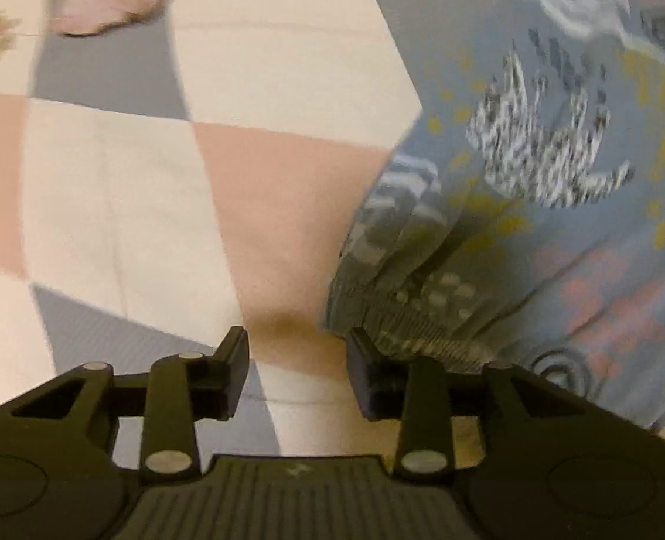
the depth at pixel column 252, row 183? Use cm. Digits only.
21.6
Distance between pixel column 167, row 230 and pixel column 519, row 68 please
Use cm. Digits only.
19.8
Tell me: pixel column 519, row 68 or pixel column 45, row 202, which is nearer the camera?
pixel column 519, row 68
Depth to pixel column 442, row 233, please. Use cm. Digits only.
18.8
